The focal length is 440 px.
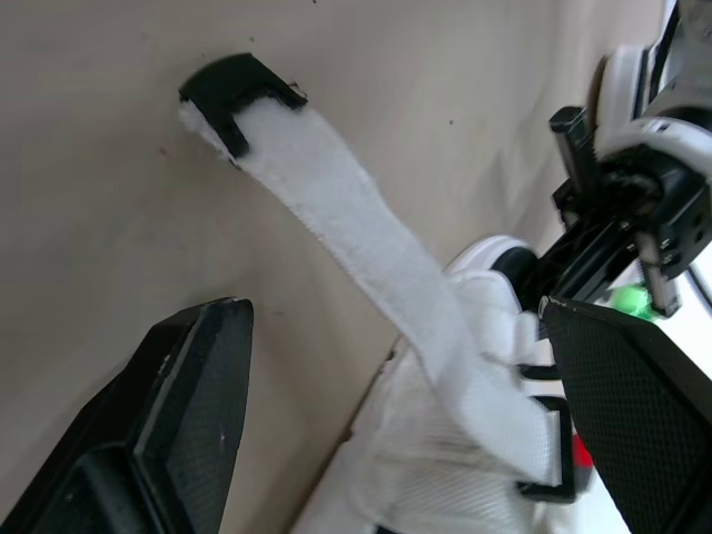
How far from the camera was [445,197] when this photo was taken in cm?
17.8

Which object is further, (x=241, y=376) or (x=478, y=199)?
(x=478, y=199)

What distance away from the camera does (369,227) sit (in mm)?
91

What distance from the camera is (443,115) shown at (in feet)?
0.546

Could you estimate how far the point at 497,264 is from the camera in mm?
206

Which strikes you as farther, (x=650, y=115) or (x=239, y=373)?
(x=650, y=115)

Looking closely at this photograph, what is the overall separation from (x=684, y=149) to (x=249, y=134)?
18.8cm

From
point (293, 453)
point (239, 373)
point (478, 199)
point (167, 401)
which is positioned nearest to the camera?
point (167, 401)

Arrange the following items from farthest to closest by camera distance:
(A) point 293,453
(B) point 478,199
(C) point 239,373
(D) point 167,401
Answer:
(B) point 478,199
(A) point 293,453
(C) point 239,373
(D) point 167,401

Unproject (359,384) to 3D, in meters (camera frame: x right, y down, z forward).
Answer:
(0.001, 0.040, 0.150)

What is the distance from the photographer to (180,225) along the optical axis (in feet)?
0.304

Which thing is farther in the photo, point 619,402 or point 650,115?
point 650,115

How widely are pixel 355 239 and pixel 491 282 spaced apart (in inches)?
4.48

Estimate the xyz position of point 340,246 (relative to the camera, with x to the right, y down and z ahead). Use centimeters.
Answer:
(-0.3, -0.5, 8.8)

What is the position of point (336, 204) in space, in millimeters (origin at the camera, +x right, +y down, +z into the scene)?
(-4, -13, 89)

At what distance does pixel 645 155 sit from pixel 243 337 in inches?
7.69

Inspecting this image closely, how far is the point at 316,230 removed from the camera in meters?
0.087

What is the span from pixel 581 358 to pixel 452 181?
10.7 cm

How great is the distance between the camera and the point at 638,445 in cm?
6.9

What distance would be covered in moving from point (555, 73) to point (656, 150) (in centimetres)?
9.3

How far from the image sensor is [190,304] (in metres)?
0.097

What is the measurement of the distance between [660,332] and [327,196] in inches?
2.59

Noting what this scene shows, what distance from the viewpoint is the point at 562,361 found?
0.318 ft
